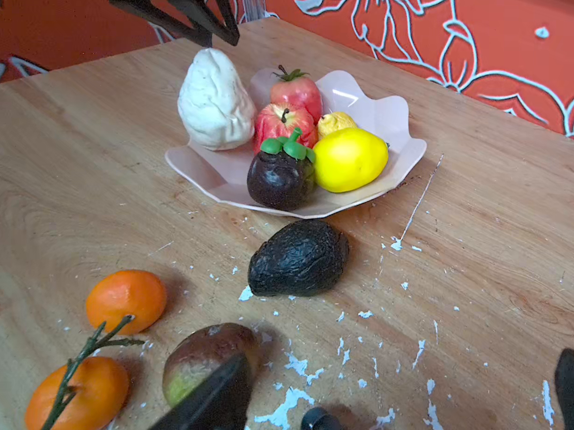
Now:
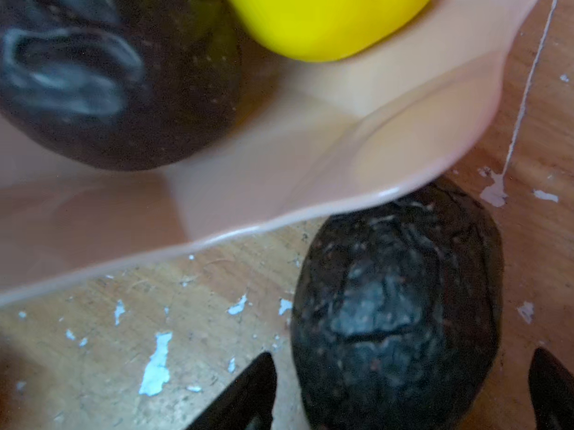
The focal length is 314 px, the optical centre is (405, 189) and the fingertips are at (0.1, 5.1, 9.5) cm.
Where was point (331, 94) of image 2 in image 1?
[336, 201]
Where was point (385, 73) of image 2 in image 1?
[356, 196]
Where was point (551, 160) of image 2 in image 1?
[420, 237]
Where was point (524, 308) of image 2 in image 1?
[404, 284]
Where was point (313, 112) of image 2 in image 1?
[328, 205]
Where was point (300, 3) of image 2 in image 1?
[336, 172]
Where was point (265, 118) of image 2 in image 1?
[313, 205]
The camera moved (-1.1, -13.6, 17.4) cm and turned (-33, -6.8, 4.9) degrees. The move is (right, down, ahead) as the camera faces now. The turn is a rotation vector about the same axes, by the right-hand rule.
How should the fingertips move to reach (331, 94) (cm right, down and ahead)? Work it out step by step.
Match in image 1: (336, 201)
Lens distortion: small, but non-square pixels can throw off triangulation
Depth ≈ 12.1 cm
Right of the camera ≈ -2.8 cm
Down from the camera ≈ -3.4 cm
From the fingertips = (right, down, depth) - fingertips = (-2.8, -3.4, 12.1) - (0.1, 5.1, 9.5) = (-2.9, -8.5, 2.6) cm
Would closing now pinch that exact spot? no
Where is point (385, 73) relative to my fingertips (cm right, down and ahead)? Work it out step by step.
Match in image 1: (356, 196)
Lens distortion: small, but non-square pixels can throw off triangulation
Depth ≈ 11.3 cm
Right of the camera ≈ -0.7 cm
Down from the camera ≈ -3.9 cm
From the fingertips = (right, down, depth) - fingertips = (-0.7, -3.9, 11.3) - (0.1, 5.1, 9.5) = (-0.8, -9.0, 1.8) cm
Would closing now pinch that exact spot? no
